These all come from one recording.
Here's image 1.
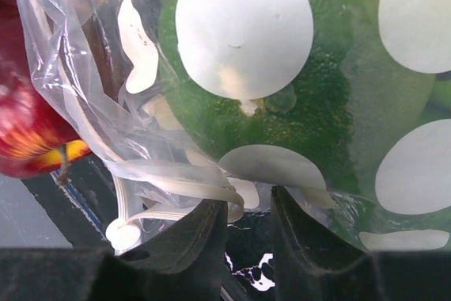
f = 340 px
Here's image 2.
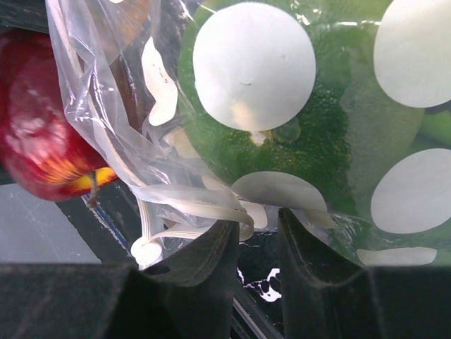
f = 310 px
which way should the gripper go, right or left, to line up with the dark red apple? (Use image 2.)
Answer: Left.
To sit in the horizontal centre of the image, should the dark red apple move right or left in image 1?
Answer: Right.
